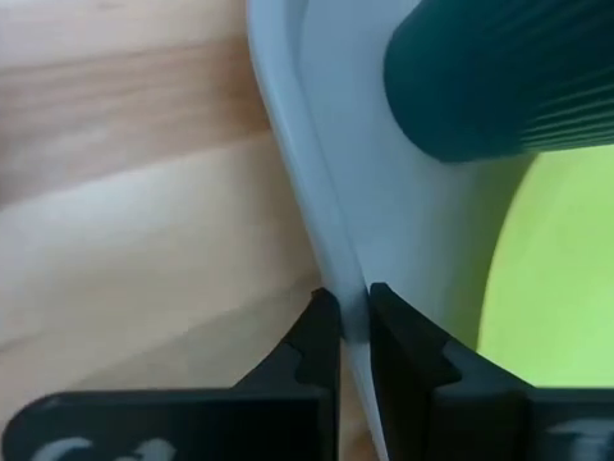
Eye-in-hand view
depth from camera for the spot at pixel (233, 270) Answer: Approx. 12 cm
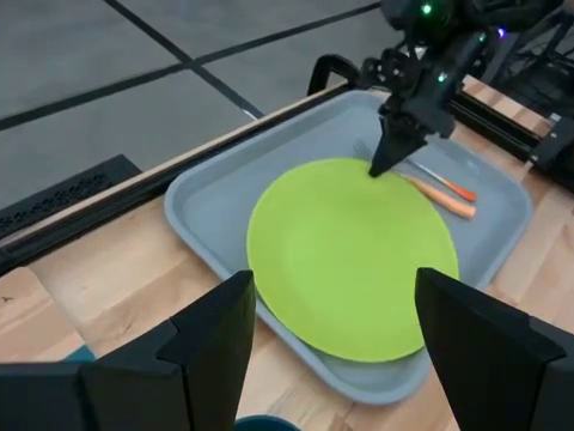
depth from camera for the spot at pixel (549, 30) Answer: Approx. 269 cm
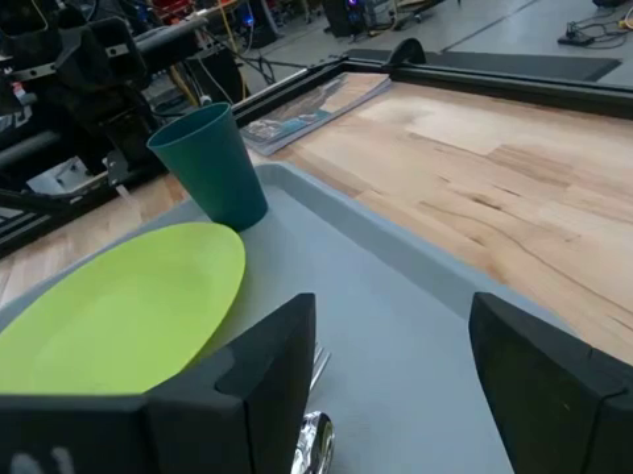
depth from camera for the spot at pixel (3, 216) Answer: Approx. 67 cm
